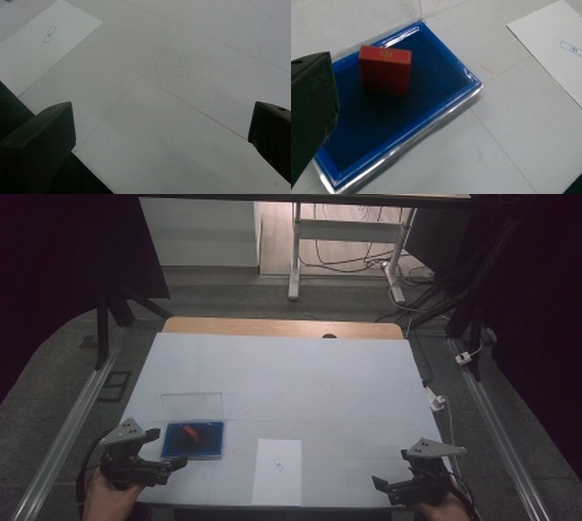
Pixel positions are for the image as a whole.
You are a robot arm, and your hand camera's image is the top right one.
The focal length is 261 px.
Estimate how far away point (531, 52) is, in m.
0.269
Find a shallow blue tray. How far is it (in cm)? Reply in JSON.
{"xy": [434, 100], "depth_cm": 20.3}
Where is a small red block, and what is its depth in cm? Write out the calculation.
Position in the image: (386, 68)
Edges: (361, 67), (410, 73)
Apparent span = √((410 − 361)² + (73 − 67)²) = 49 px
Real span ≈ 3.2 cm
Depth = focal length × real span / apparent span = 261 × 3.2 / 49 = 17.0 cm
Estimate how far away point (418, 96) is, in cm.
20.2
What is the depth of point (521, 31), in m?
0.281
